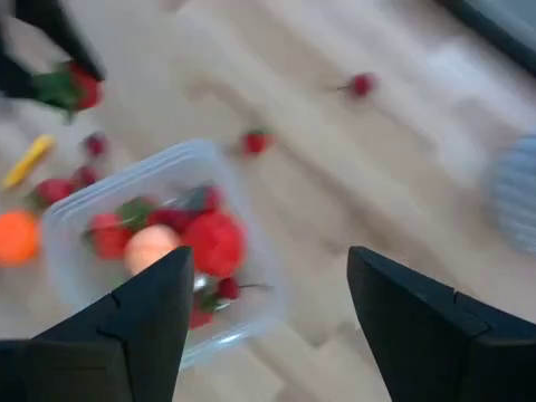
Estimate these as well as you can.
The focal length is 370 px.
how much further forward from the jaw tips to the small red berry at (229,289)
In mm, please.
around 194mm
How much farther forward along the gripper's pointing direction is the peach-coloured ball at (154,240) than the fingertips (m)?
around 0.192m
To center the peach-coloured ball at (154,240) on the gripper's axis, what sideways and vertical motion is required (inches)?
left by 3.6in / down by 3.6in
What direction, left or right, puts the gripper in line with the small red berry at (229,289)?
left
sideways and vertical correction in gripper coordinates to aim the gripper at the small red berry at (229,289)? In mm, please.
left by 27mm / down by 142mm
